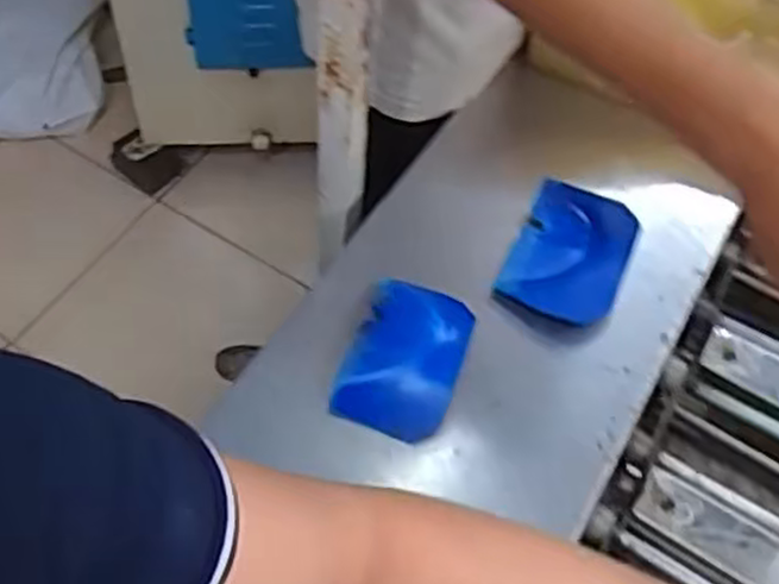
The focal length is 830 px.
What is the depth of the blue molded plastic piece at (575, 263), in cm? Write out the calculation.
Endpoints: (591, 192), (544, 318)
Real size ≈ 10.2 cm
Apparent size = √((591 - 544)² + (318 - 192)²) = 134 px
Distance from the camera = focal length · real size / apparent size = 830 · 10.2 / 134 = 63.2 cm
